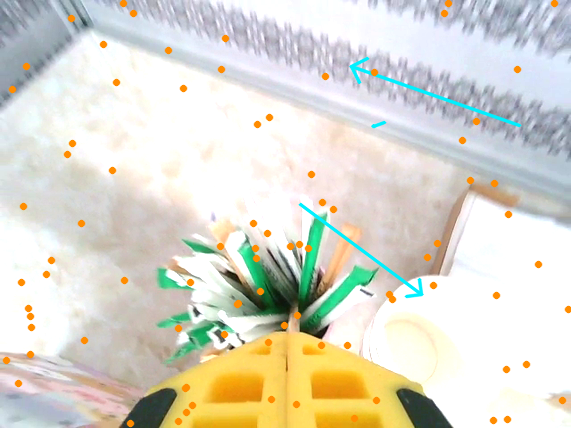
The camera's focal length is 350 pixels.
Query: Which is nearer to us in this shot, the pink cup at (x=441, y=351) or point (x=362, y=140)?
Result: pink cup at (x=441, y=351)
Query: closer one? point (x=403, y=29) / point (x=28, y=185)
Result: point (x=403, y=29)
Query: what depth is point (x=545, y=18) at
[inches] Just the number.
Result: 14.5
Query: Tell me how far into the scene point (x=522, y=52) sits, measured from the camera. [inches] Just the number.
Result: 15.9
